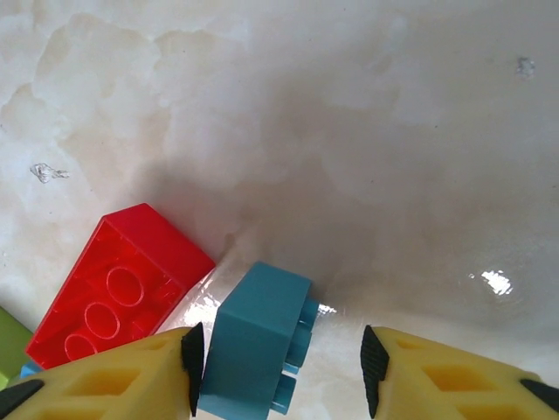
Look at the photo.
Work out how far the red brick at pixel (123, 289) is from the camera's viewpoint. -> Somewhere near 10 cm.
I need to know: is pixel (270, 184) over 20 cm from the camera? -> No
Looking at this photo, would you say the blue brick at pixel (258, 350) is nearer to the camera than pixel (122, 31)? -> Yes
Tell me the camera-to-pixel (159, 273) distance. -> It's roughly 10 cm from the lens.
